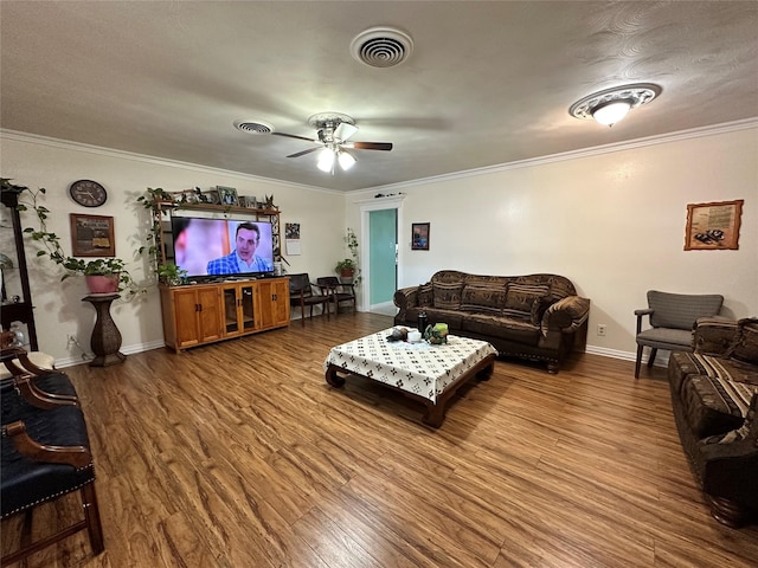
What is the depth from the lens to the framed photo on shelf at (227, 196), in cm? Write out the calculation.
Edges: (217, 195), (238, 195)
Real span across the view ≈ 28.9 cm
Apparent span = 238 - 217 = 21 px
Focal length ≈ 300 px
Distance from the camera = focal length × real span / apparent span = 300 × 28.9 / 21 = 412.9 cm
